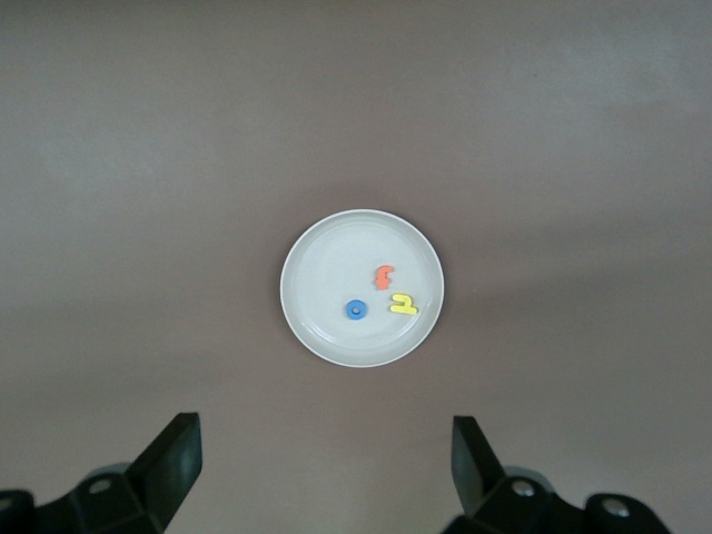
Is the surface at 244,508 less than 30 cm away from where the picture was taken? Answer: nope
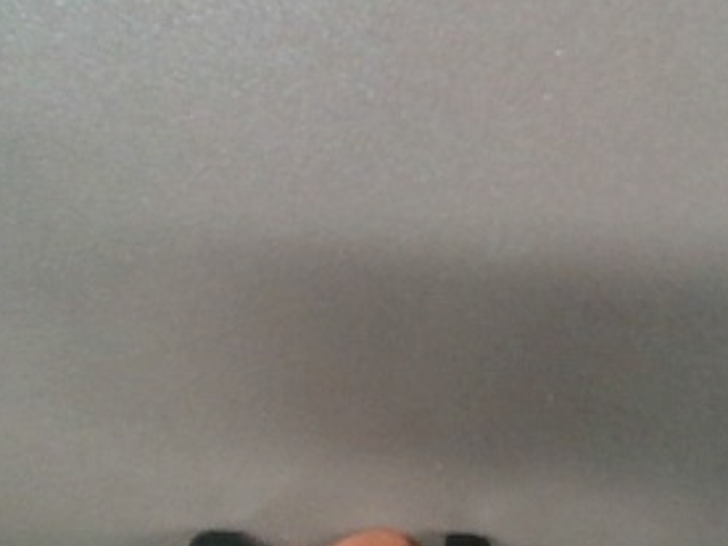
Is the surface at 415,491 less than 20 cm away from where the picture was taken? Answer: yep
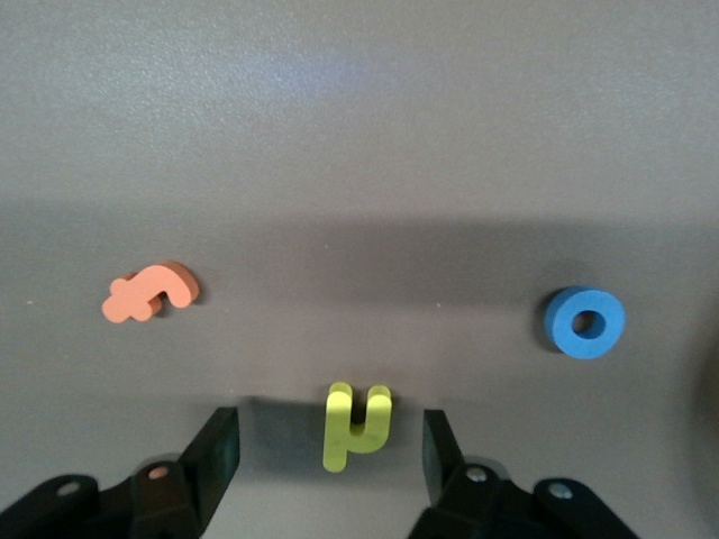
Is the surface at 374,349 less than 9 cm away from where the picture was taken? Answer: nope
